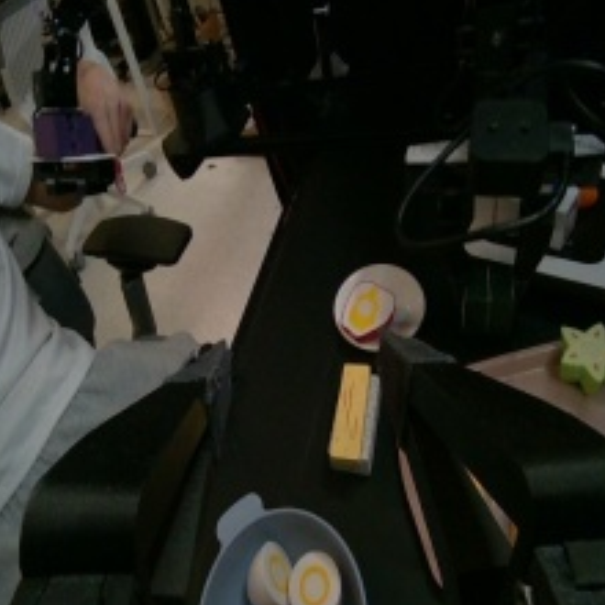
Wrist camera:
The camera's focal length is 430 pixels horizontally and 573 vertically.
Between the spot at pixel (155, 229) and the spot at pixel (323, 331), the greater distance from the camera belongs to the spot at pixel (155, 229).
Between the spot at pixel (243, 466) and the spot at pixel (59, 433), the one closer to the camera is the spot at pixel (243, 466).
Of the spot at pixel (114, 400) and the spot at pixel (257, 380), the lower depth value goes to the spot at pixel (257, 380).
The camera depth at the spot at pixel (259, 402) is 480 mm.
